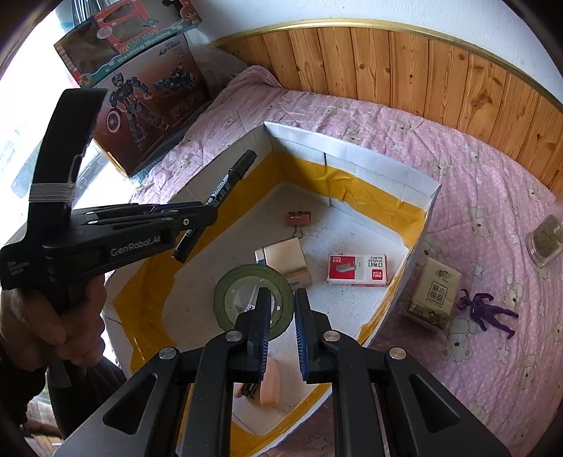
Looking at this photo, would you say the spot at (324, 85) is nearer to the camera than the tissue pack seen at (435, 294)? No
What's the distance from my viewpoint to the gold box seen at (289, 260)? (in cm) 22.5 cm
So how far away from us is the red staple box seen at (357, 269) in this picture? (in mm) 233 mm
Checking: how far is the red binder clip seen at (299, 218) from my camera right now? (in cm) 29.5 cm
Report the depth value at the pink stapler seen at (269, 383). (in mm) 183 mm
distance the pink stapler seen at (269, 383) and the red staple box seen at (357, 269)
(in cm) 15.7 cm
